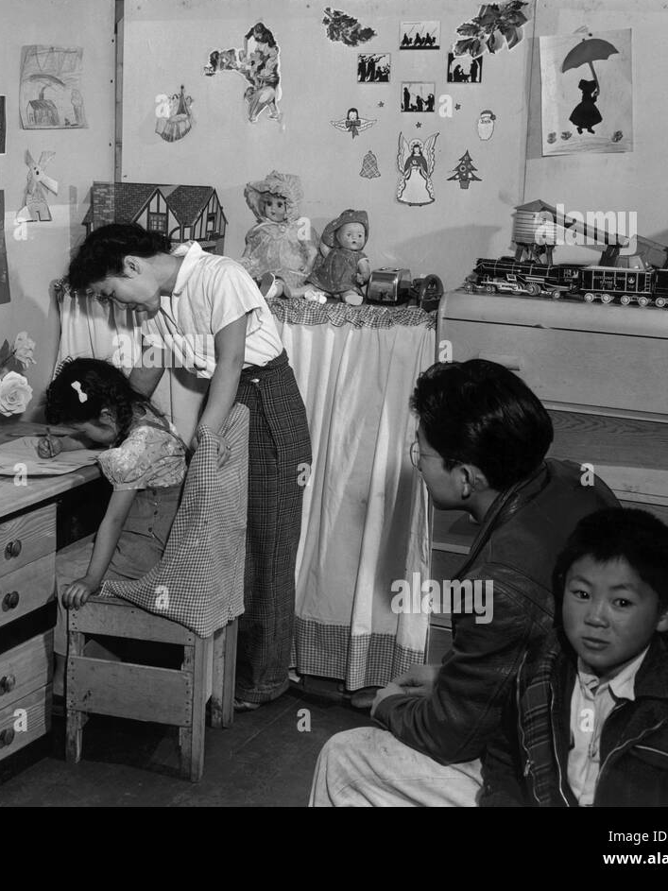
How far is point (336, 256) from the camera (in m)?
4.051
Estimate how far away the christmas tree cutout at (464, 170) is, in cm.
403.1
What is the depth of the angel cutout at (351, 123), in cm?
414.8
